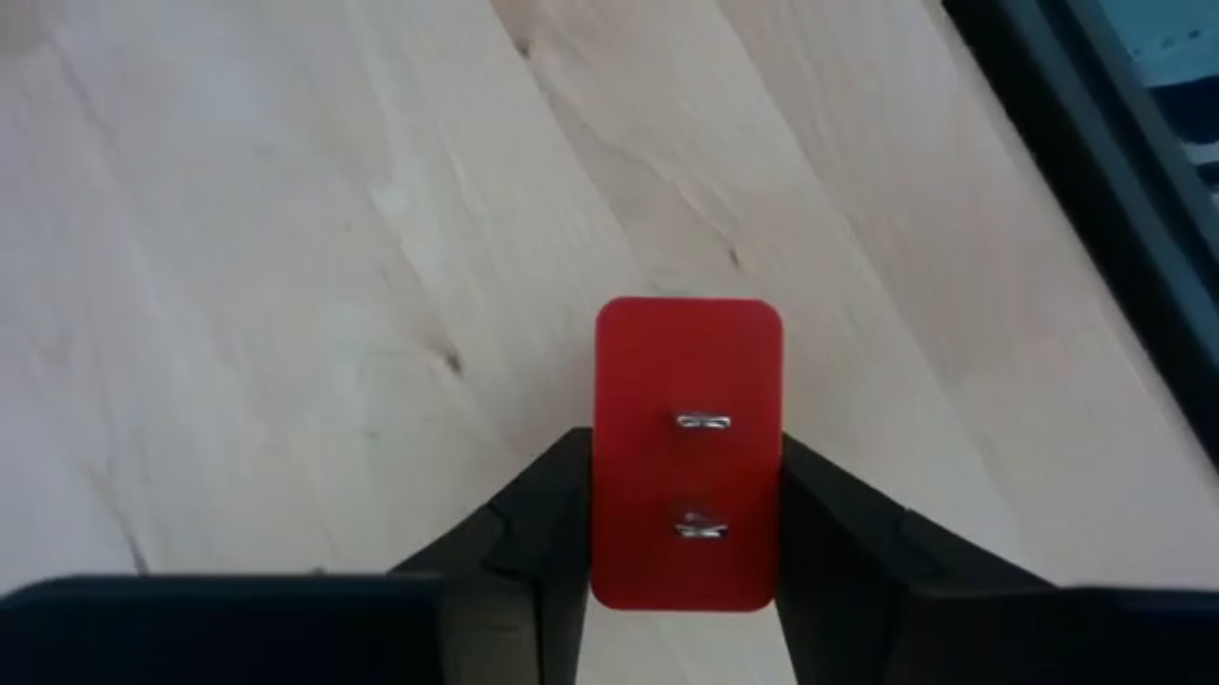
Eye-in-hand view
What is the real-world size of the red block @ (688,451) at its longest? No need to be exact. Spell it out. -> Five centimetres.
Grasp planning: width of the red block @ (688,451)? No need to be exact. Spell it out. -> Three centimetres.
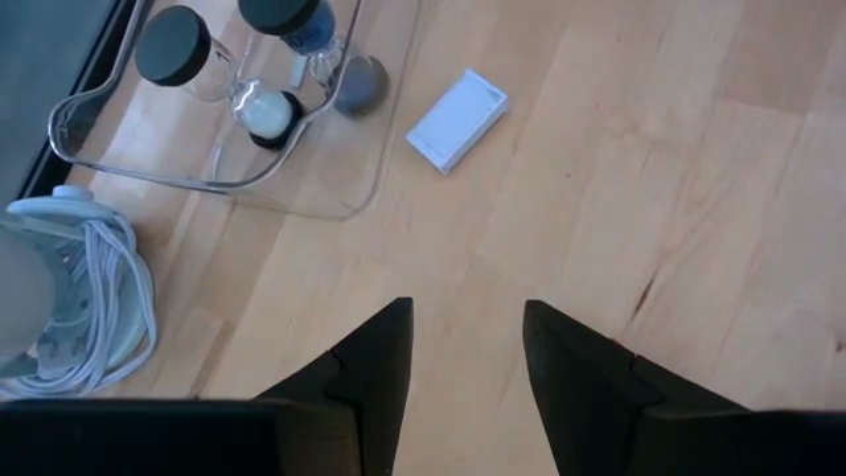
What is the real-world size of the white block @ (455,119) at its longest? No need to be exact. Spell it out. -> Six centimetres.
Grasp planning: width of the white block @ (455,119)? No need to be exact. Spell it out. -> Four centimetres.
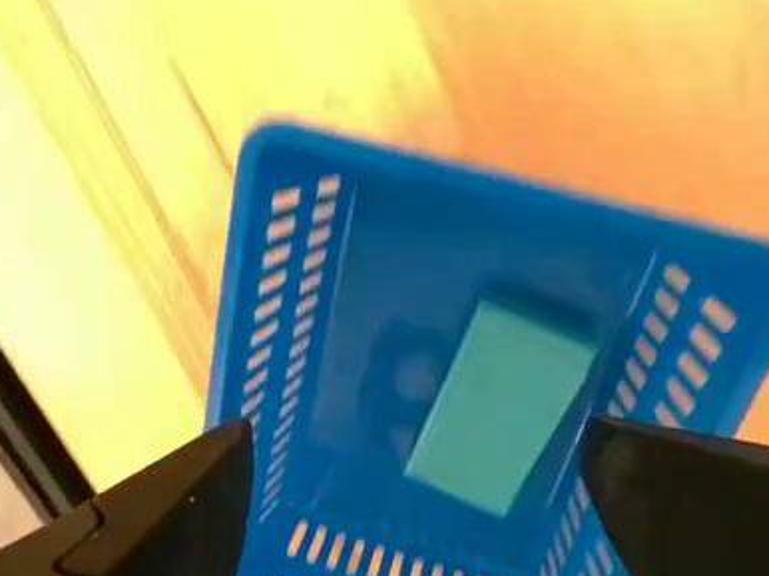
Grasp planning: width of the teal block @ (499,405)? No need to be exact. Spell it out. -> Three centimetres.
